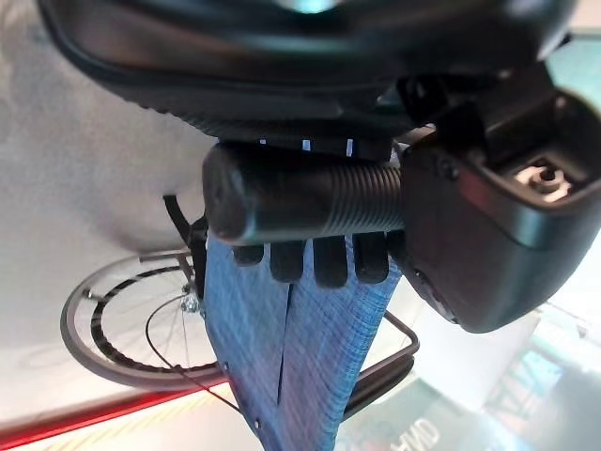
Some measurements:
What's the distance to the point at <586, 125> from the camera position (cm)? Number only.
5.1

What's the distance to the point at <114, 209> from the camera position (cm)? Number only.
71.8

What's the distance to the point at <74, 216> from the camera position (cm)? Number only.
66.9

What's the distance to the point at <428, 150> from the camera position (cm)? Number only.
6.8

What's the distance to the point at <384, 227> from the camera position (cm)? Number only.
9.7

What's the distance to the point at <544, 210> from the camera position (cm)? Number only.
4.9

